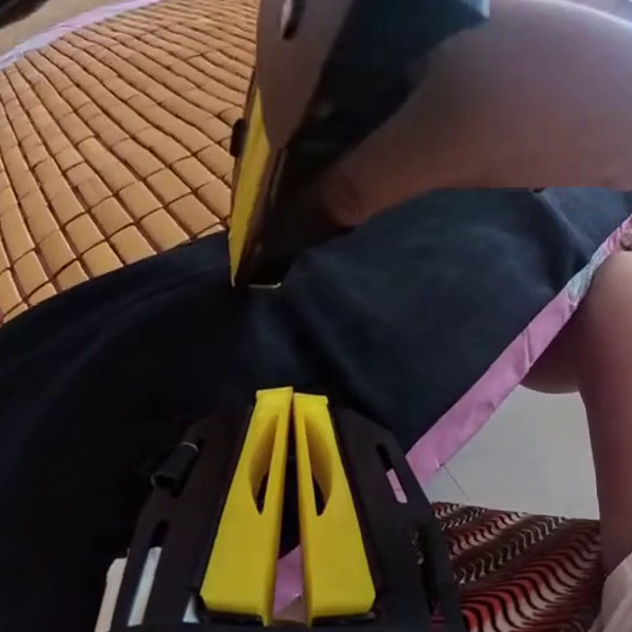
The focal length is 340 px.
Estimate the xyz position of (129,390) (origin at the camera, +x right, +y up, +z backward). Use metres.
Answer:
(-0.085, -0.031, -0.139)

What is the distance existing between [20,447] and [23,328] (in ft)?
0.199

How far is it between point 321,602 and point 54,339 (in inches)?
6.64

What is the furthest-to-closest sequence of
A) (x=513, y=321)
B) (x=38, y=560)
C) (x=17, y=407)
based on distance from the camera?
(x=513, y=321) → (x=17, y=407) → (x=38, y=560)

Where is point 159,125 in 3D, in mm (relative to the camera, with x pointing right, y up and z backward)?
(-128, 170, -259)

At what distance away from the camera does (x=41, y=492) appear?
11.0 cm

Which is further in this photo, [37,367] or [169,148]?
[169,148]

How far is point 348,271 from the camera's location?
0.623 feet

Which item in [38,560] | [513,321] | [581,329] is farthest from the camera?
[581,329]

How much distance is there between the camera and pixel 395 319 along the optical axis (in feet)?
0.595

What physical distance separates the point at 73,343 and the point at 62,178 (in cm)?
16.7

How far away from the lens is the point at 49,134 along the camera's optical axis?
0.816ft

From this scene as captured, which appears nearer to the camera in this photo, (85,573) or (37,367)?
(85,573)

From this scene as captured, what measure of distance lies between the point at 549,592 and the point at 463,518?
246 millimetres

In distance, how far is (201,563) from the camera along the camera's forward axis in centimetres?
5.5

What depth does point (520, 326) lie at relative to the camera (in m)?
0.203

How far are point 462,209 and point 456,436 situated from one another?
0.159m

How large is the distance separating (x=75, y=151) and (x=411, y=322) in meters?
0.299

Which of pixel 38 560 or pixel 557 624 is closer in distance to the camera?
pixel 38 560

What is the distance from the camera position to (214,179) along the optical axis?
22.7 cm

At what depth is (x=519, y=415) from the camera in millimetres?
752

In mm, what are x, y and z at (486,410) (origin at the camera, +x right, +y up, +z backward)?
(104, -52, -187)

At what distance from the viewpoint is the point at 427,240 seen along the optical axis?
213 mm
